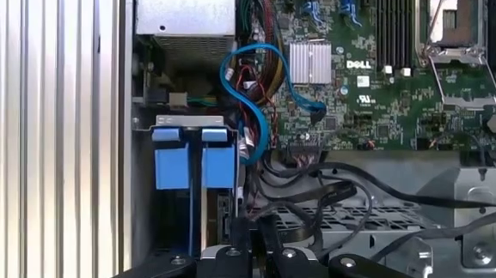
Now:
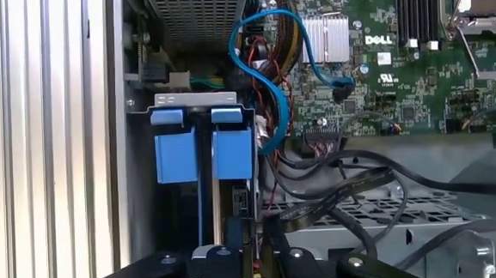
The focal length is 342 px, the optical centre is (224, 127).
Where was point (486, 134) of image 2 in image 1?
[453, 152]
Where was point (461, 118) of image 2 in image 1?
[430, 137]
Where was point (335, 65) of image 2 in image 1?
[318, 86]
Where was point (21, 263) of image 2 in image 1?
[32, 253]
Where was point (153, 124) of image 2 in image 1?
[154, 140]
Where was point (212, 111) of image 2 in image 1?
[203, 131]
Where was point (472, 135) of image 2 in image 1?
[440, 152]
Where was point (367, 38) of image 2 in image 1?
[348, 62]
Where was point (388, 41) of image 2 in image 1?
[368, 66]
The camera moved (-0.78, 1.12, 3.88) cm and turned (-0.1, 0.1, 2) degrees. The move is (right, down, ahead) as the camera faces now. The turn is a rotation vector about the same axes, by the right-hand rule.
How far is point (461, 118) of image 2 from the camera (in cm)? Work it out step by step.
Match in image 1: (430, 137)
Lens distortion: small
Without the rotation = (430, 137) rotated by (0.1, -0.1, -2) degrees = (429, 129)
Parallax in x = 429 − 461 = -32 px
Pixels from centre = 429 − 224 = 205 px
Depth = (focal length × move right − pixels from centre × move ahead) ÷ parallax = (342 × (-0.78) − 205 × 3.88) ÷ (-32) = (-266.76 − 795.4) ÷ (-32) = -1062.16 ÷ (-32) = 33.2 cm
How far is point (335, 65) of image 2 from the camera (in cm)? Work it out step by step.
Match in image 1: (318, 86)
Lens distortion: small
Without the rotation = (318, 86) rotated by (0.1, -0.1, -2) degrees = (316, 82)
Parallax in x = 316 − 335 = -19 px
Pixels from centre = 316 − 224 = 92 px
Depth = (focal length × move right − pixels from centre × move ahead) ÷ parallax = (342 × (-0.78) − 92 × 3.88) ÷ (-19) = (-266.76 − 356.96) ÷ (-19) = -623.72 ÷ (-19) = 32.8 cm
